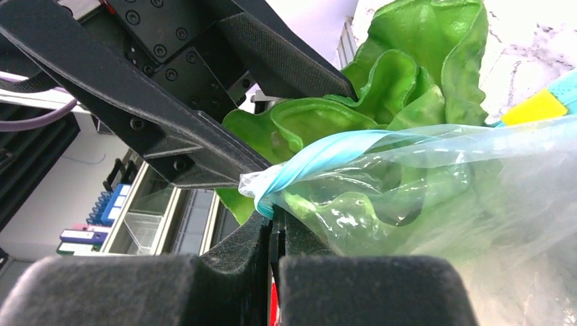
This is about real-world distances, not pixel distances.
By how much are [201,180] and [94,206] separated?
2639 millimetres

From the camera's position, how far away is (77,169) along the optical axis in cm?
261.0

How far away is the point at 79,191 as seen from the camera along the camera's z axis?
7.917 ft

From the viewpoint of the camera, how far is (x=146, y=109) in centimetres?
11.4

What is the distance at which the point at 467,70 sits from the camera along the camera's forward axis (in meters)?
0.126

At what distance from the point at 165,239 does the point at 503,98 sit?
2.124m

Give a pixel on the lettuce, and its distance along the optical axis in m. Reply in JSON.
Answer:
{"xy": [408, 75], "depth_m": 0.124}

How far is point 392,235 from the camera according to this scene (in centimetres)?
11.6

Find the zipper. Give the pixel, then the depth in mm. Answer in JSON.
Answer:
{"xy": [320, 157], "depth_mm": 103}

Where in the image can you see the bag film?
[443, 204]

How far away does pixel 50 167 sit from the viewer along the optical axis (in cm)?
263.4

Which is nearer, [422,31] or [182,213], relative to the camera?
[422,31]

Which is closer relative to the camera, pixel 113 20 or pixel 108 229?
pixel 113 20

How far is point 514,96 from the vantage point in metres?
0.171

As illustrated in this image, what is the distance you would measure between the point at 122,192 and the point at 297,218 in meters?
2.490

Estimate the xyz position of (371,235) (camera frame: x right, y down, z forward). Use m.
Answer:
(0.031, 0.027, 0.114)

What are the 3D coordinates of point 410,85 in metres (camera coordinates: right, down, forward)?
(0.050, -0.033, 0.123)

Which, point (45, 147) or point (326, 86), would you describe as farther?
point (45, 147)

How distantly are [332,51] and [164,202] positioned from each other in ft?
6.522

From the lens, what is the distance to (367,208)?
4.45 inches
